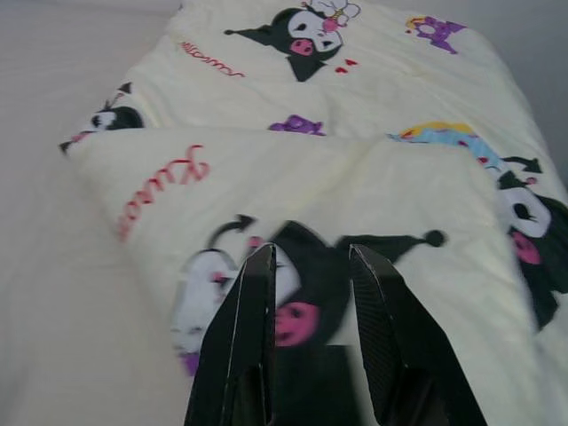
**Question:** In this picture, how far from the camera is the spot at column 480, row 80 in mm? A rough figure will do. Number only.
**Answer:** 600

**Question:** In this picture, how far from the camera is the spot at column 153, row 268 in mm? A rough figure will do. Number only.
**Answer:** 363

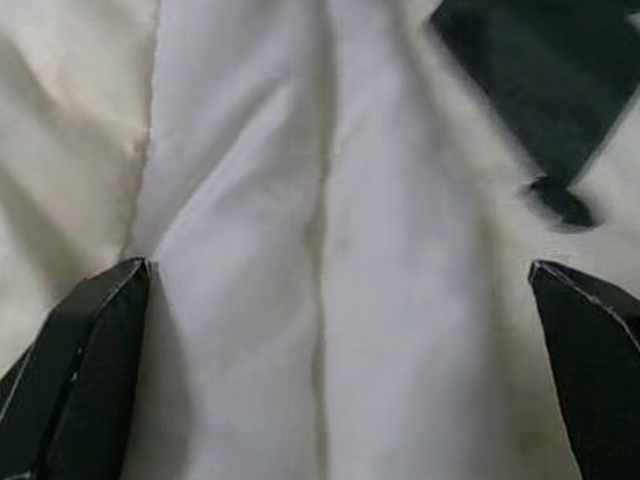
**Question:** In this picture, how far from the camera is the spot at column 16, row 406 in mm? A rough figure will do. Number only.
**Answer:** 71

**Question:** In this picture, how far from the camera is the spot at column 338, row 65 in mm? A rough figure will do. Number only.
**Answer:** 145

